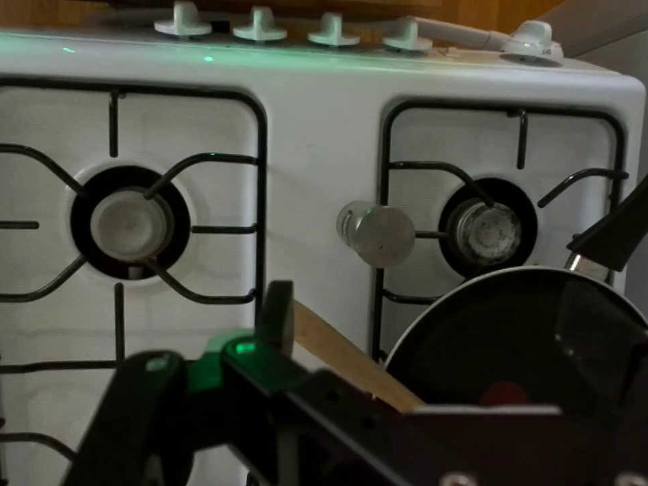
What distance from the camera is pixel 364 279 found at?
1.470ft

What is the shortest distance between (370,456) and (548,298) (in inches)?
14.82

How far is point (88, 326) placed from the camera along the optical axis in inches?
17.76

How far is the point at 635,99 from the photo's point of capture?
451 millimetres

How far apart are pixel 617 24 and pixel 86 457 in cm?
75.5

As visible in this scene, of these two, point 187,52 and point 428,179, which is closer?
point 187,52

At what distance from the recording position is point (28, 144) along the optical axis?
419 mm

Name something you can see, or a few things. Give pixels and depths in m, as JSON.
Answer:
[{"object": "wooden utensil", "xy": [341, 351], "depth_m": 0.347}]

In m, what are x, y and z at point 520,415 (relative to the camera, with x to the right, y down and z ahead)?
(0.038, 0.033, 0.095)

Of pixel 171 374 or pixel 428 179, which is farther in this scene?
pixel 428 179

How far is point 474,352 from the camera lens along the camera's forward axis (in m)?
0.42

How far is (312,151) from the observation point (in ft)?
1.41

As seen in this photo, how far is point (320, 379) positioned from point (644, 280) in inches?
24.53

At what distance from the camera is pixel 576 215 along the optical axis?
0.48 metres

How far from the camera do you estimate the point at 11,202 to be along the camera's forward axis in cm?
42.5

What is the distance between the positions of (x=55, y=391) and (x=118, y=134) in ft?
0.79

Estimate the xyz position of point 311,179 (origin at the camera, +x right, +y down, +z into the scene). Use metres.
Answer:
(-0.011, -0.055, 0.433)

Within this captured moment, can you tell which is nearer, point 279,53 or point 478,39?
point 279,53
